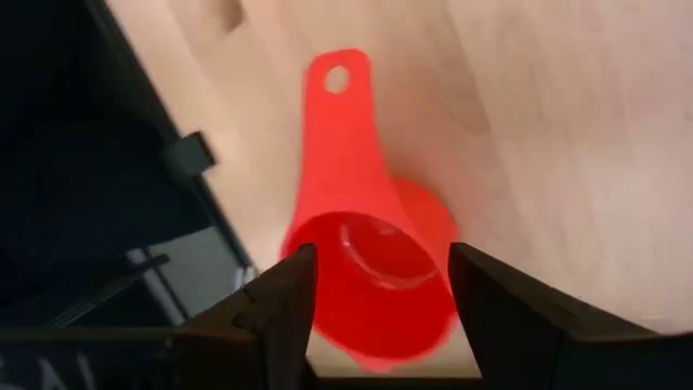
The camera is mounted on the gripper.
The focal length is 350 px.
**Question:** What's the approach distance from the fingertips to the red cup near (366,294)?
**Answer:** 7.3 cm.

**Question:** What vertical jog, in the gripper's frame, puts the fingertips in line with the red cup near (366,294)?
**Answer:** 6.6 cm down.

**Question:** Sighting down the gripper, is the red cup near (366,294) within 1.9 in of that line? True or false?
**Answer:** False.

